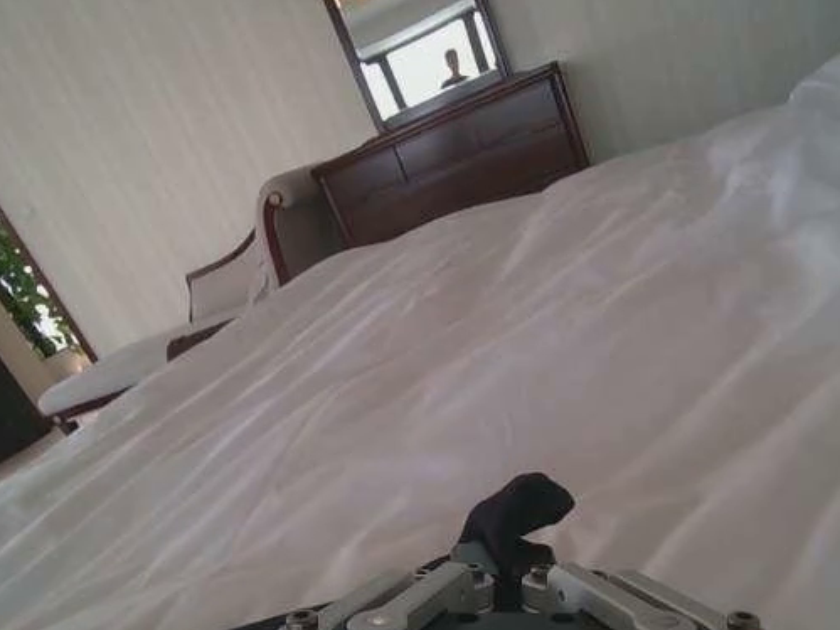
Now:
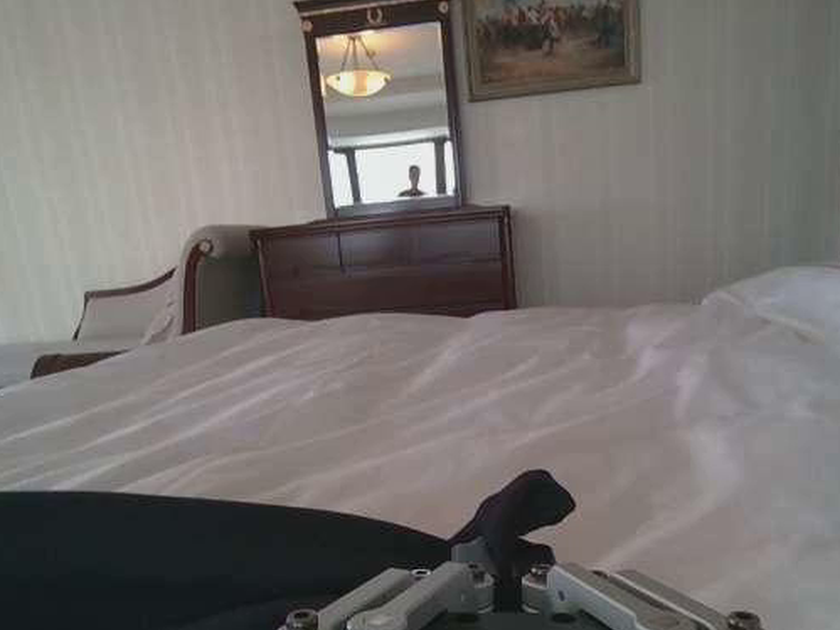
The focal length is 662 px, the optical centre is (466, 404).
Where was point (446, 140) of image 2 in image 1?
[474, 12]
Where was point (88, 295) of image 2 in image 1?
[189, 278]
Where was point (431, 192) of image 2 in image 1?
[474, 73]
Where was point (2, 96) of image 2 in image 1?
[57, 114]
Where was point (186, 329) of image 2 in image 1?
[282, 281]
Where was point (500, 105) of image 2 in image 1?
out of view
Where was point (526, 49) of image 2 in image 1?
out of view
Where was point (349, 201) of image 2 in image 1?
[395, 109]
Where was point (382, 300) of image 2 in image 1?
[455, 200]
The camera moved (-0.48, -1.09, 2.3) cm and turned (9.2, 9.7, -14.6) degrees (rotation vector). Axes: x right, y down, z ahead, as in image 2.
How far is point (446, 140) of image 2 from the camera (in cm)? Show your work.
In image 1: (474, 12)
Lens distortion: small
Corrected for the turn = (474, 12) rotated by (-9.2, -9.7, 14.6) degrees = (445, 143)
Parallax in y = 143 - 140 = 3 px, too small to triangulate
Depth ≈ 315.7 cm
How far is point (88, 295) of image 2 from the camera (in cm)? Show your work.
In image 1: (189, 278)
Lens distortion: small
Corrected for the turn = (189, 278) rotated by (-9.2, -9.7, 14.6) degrees = (88, 295)
Parallax in x = 88 - 88 = 0 px, too small to triangulate
Depth ≈ 352.0 cm
